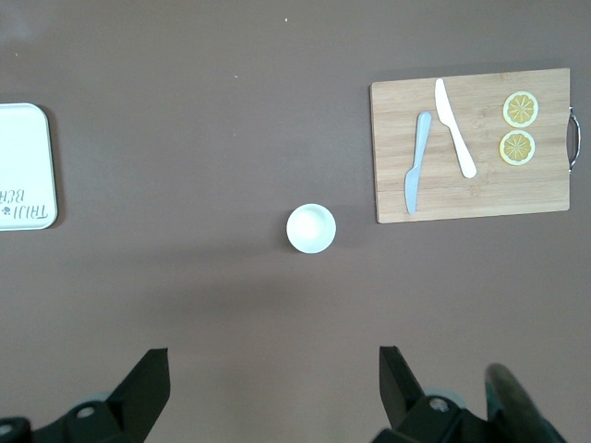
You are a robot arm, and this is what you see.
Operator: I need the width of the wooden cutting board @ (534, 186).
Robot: Roughly 12.9 inches
